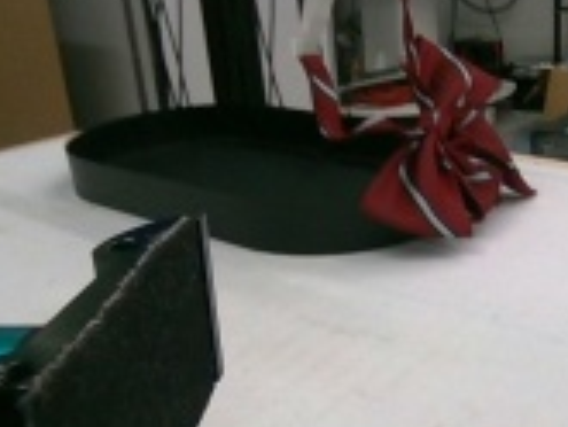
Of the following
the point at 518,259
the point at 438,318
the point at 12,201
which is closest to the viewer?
the point at 438,318

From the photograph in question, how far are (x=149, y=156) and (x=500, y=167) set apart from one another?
0.295 meters

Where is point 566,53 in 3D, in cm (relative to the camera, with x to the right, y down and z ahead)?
(126.6, -72.8, 321.3)

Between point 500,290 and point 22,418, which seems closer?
point 22,418

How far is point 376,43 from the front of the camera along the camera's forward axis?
330.5cm

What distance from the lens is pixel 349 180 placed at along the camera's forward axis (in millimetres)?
495

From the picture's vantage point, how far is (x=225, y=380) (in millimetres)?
286

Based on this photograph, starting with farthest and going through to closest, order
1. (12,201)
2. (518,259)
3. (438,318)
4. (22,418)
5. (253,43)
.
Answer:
(253,43)
(12,201)
(518,259)
(438,318)
(22,418)

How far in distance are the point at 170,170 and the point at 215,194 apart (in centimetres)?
15.8

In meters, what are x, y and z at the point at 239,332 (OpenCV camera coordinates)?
(-0.017, 0.049, 0.320)

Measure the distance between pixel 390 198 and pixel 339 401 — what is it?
0.433 ft

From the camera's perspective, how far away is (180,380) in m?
0.095

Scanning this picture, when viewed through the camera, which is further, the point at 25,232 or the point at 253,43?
the point at 253,43

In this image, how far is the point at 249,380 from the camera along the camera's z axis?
283 millimetres

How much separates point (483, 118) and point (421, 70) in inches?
1.73

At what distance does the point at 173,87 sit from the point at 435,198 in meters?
1.147

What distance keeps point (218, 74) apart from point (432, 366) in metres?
1.352

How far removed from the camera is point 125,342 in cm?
8.2

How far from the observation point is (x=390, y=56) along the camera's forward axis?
3292 millimetres

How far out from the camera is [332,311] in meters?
0.326

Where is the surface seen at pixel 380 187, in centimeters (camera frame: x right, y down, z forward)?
(4.8, -1.3, 36.9)

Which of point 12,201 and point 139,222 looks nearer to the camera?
point 139,222

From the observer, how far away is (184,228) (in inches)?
3.83
